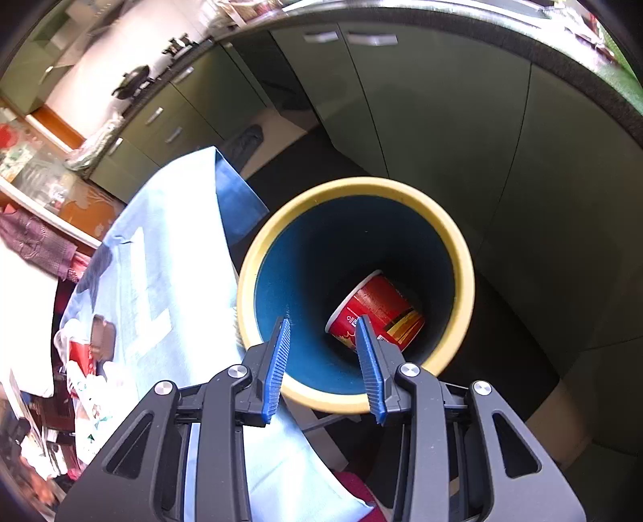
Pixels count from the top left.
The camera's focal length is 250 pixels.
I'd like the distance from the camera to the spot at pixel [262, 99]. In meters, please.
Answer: Around 1.466 meters.
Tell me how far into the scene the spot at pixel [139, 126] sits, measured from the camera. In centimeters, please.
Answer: I'd estimate 112.2 centimeters.
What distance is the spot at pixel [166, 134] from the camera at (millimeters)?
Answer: The camera is 1287 millimeters from the spot at pixel [166, 134].
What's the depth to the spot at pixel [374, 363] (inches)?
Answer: Close to 3.3 inches.
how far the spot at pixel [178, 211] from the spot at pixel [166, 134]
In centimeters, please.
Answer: I'd say 153.3 centimeters.
